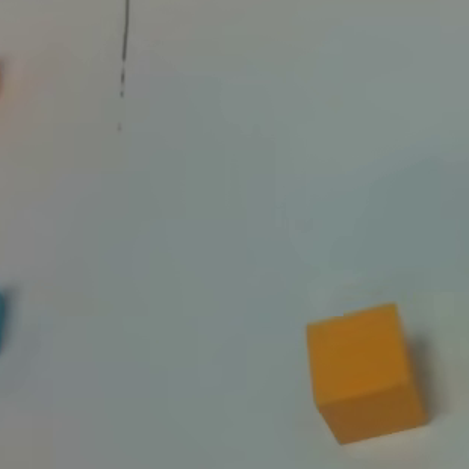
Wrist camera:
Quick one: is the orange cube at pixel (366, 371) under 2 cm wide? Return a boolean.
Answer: false
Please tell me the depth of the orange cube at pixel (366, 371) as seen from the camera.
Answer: approximately 32.3 cm
